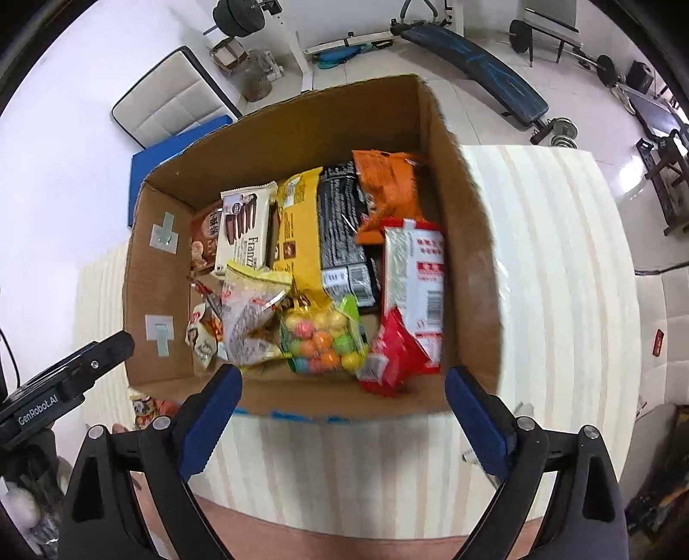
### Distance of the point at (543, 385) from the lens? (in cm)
19.5 cm

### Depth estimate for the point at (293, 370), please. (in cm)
25.1 cm

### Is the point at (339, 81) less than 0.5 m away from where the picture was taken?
No

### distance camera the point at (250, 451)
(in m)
0.268 m

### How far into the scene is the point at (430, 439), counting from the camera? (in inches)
8.7 in

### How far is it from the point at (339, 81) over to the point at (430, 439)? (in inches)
65.4 in

